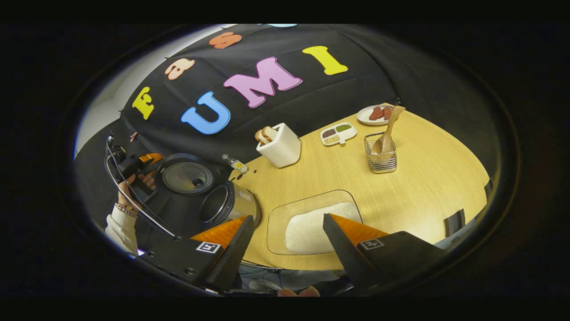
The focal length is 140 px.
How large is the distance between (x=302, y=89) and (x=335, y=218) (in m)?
0.747

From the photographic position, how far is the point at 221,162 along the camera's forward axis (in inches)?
37.75

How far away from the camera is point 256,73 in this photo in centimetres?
50.8

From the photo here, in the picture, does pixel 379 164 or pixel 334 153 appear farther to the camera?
pixel 334 153

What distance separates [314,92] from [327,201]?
657mm

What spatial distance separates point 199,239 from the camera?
79 mm

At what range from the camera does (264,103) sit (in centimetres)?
67.1

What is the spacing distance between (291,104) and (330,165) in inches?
18.75

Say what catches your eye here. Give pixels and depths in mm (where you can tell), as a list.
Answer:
- small bottle [235,164]: 821 mm
- white toaster [279,145]: 536 mm
- wooden spoon [388,129]
- wooden table [423,178]
- rice cooker [225,206]
- wire chopstick holder [381,156]

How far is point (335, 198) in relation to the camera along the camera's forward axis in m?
0.361

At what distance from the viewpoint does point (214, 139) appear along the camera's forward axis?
32.44 inches

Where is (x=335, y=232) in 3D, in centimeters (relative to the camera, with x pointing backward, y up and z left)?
(-10.7, -6.5, -4.7)

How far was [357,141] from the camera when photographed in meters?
0.469

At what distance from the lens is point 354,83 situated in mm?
535

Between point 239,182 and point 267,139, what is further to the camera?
point 239,182

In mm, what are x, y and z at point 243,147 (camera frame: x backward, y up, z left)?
(-905, 190, 292)

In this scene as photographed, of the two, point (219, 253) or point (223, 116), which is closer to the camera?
point (219, 253)

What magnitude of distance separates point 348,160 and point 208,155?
36.31 inches
